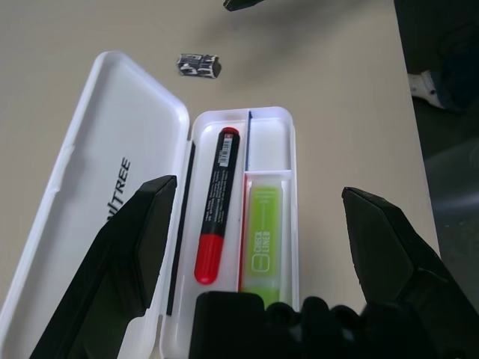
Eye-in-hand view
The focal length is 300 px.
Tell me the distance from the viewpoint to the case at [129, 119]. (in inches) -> 8
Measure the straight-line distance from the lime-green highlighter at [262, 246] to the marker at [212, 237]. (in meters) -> 0.03
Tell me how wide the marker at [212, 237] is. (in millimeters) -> 16
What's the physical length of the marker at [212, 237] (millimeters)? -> 123
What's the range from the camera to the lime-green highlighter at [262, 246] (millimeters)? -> 196
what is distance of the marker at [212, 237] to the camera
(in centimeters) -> 20
